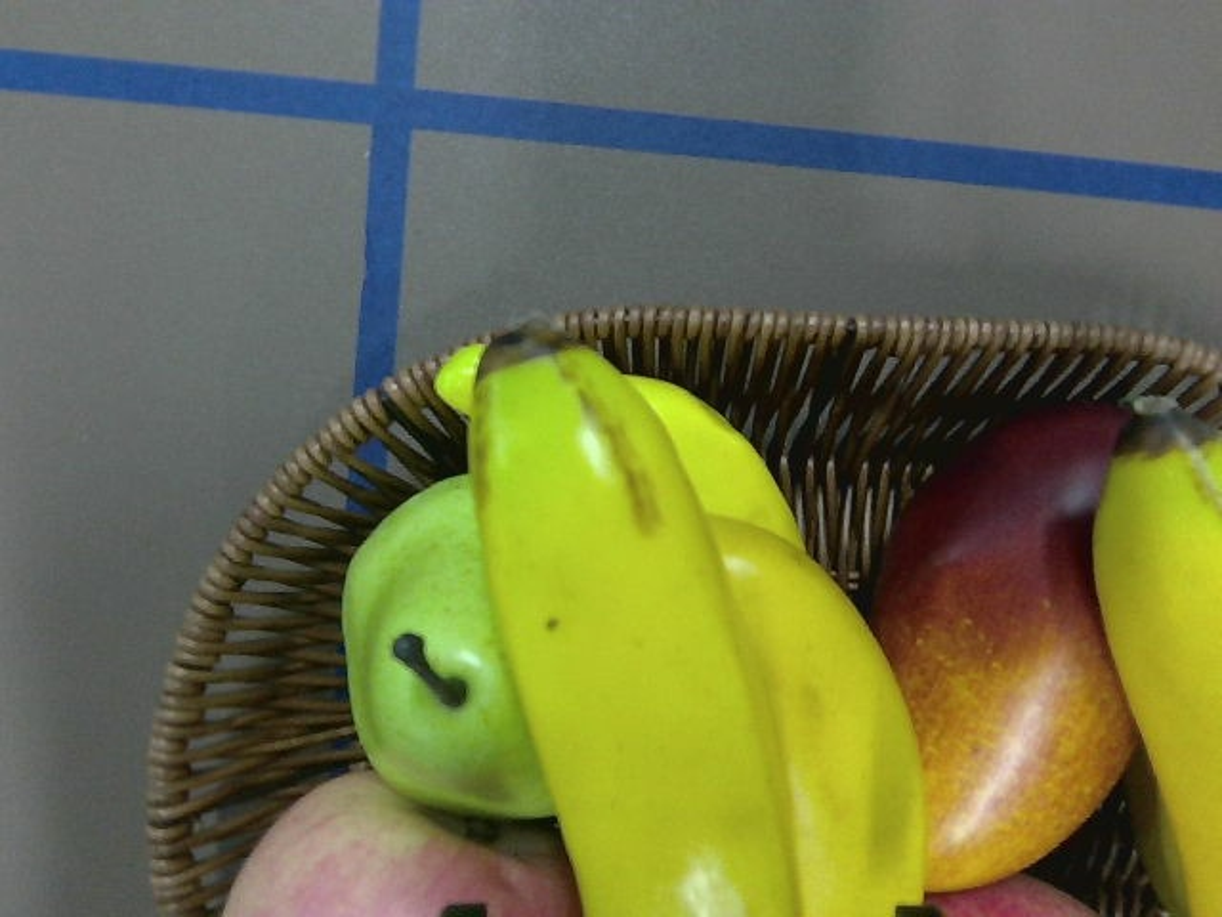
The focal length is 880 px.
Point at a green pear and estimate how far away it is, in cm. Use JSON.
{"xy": [434, 702], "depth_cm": 14.8}
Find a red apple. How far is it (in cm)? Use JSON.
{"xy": [350, 851], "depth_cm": 17.0}
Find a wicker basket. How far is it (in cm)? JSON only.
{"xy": [850, 405], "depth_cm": 21.4}
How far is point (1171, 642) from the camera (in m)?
0.15
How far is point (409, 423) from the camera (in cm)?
19.6
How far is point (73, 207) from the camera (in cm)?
22.4
